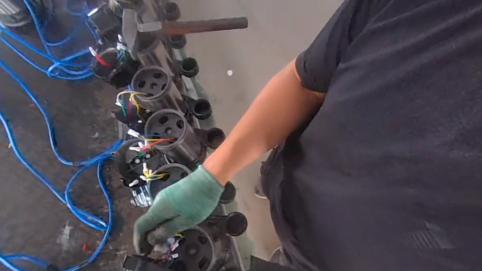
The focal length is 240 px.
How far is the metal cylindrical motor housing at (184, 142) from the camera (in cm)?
59.1
